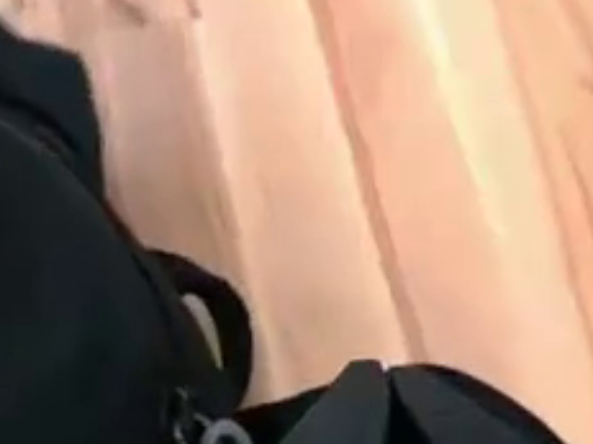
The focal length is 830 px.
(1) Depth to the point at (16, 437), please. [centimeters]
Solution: 15.8 cm
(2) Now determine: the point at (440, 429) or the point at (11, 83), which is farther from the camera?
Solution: the point at (11, 83)
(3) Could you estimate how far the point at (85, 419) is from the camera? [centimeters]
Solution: 16.5 cm
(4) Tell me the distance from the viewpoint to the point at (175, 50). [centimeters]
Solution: 34.2 cm
